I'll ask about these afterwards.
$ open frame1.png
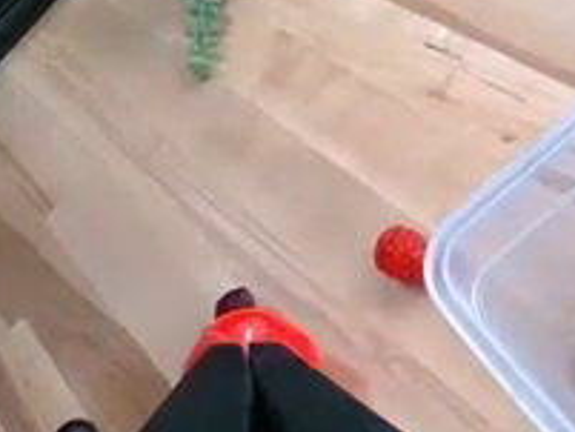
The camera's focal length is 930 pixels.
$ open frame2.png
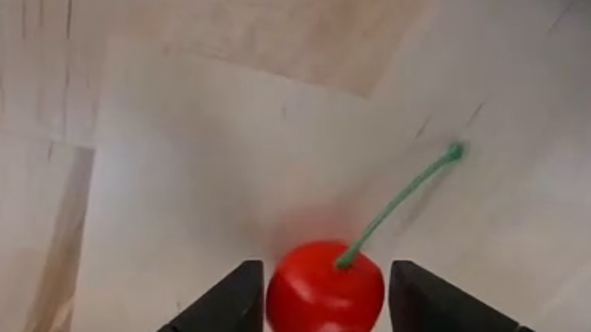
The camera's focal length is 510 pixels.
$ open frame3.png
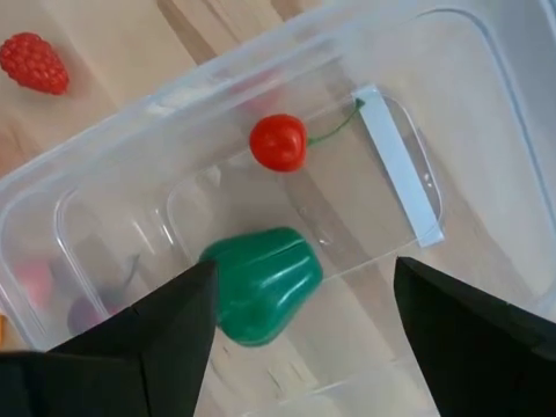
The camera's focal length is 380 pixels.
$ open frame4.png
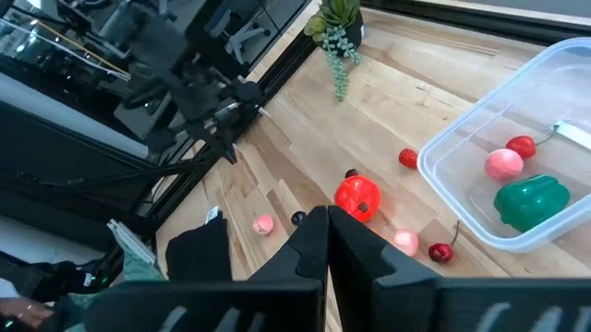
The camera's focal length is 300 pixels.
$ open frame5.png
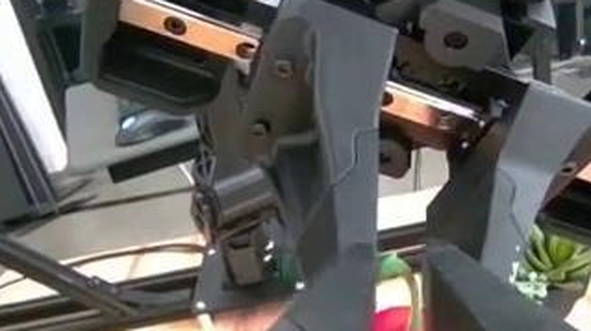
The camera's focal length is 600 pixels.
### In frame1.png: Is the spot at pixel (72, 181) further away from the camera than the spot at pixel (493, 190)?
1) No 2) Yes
2)

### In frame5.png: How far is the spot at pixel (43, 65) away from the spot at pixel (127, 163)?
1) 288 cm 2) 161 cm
1)

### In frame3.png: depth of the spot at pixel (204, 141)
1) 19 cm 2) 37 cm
1)

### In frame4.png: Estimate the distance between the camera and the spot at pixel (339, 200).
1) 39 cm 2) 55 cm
1)

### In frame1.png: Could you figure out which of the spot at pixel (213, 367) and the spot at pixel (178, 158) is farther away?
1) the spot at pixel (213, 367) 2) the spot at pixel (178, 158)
2)

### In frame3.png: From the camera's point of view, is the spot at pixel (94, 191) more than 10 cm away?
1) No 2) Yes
2)

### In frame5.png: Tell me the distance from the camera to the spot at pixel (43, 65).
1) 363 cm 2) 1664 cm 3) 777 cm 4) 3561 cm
1)

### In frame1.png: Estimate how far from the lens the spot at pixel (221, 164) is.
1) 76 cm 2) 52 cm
2)

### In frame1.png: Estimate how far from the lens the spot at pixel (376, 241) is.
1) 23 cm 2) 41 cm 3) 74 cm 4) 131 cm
2)

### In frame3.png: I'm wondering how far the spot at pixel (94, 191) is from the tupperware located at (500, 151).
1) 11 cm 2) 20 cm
2)

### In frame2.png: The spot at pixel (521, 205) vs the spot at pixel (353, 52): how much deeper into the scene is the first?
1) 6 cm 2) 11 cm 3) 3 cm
3)

